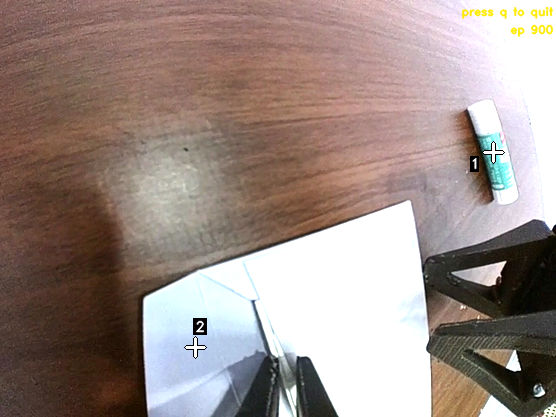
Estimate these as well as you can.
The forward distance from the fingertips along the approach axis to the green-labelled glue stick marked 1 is 0.137 meters.
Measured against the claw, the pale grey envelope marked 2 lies left.
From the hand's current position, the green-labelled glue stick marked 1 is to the right.
